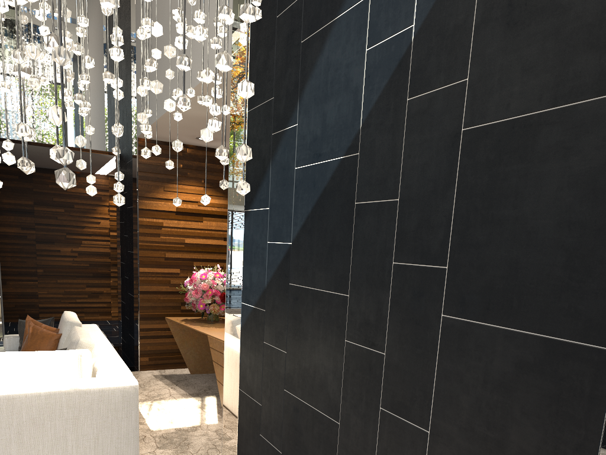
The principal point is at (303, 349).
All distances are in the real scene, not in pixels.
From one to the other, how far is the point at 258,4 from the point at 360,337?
46.9 inches

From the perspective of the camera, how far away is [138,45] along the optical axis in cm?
559

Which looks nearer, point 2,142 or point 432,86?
point 432,86

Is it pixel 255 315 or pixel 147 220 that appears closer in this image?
pixel 255 315

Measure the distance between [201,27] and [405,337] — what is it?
1.12 m

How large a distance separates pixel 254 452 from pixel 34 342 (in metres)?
2.93

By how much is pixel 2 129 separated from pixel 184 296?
309 centimetres

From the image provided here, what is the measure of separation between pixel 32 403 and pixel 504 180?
10.00 ft

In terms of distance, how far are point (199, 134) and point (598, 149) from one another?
202 inches

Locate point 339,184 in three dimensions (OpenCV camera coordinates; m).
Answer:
(0.15, -0.69, 2.13)

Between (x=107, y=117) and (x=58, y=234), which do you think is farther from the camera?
(x=58, y=234)

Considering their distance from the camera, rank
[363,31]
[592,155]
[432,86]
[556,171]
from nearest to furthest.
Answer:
[592,155]
[556,171]
[432,86]
[363,31]

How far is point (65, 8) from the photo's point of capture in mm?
1539

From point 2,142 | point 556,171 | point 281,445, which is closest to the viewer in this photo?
point 556,171

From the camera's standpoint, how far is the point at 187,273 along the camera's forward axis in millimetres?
6498

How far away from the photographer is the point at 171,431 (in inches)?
177

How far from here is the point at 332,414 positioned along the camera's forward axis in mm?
2267

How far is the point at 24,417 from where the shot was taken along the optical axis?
3.25 m

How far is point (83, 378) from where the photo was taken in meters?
3.55

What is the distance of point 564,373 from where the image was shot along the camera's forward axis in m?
1.27

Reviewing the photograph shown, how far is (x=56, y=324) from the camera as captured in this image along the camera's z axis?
9508 millimetres

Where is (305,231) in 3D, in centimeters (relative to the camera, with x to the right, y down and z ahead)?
(1, -56, 242)

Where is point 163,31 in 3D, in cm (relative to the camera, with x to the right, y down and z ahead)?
(-126, -287, 461)
